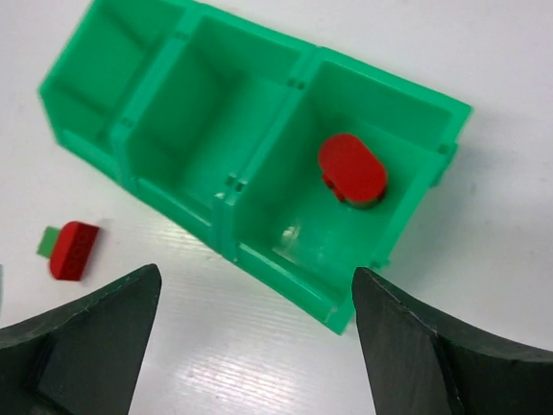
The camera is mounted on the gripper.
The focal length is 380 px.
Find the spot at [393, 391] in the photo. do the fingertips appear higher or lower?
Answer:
Higher
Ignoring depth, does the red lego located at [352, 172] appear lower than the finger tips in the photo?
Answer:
No
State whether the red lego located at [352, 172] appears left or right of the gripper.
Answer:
Right
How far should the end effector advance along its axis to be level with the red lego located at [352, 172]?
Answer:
About 143 millimeters
